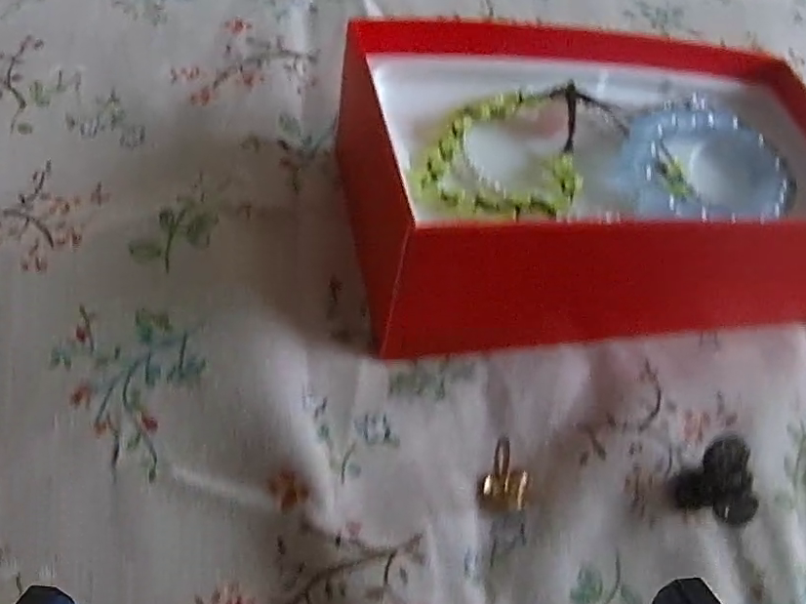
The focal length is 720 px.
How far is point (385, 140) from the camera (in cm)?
17.8
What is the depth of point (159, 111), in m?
0.247
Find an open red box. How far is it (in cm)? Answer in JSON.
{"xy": [613, 291], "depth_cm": 19.7}
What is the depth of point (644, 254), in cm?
18.4
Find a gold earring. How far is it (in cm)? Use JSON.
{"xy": [504, 491], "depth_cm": 19.2}
